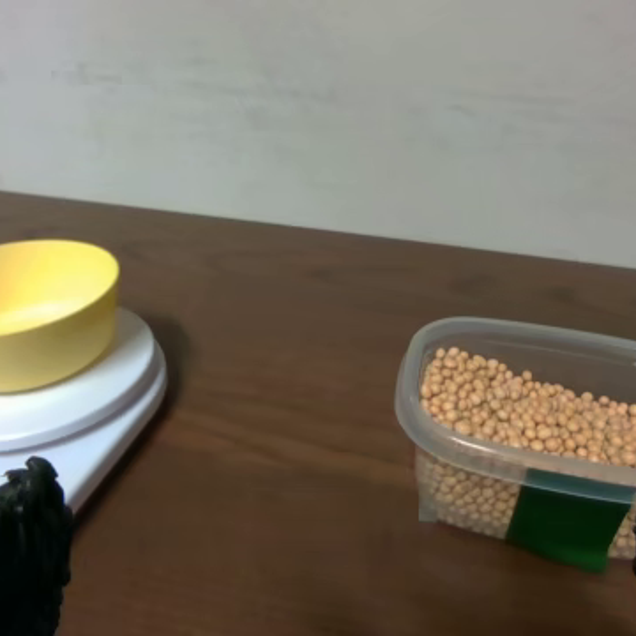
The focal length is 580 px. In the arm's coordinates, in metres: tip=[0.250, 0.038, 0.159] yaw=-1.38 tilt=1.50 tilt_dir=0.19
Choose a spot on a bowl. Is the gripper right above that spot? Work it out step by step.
Bowl: at (4, 311)
Going straight down, the gripper lands: below the picture
Error right in the picture ≈ -0.221 m
Error up in the picture ≈ 0.261 m
Picture right, in the arm's axes = (cos(yaw), sin(yaw)) = (cos(-1.38), sin(-1.38)) = (0.190, -0.982)
Picture up, in the arm's axes = (-sin(yaw), cos(yaw)) = (0.982, 0.190)
Move = error right × picture right + error up × picture up = -0.221 × (0.190, -0.982) + 0.261 × (0.982, 0.190) = (0.214, 0.267) m
Target = tip + move = (0.250, 0.038) + (0.214, 0.267) = (0.464, 0.305) m
Distance to move = √(0.214² + 0.267²) = 0.342 m
Lined up (within 0.02 m)? 0.342 ≥ 0.02, so no
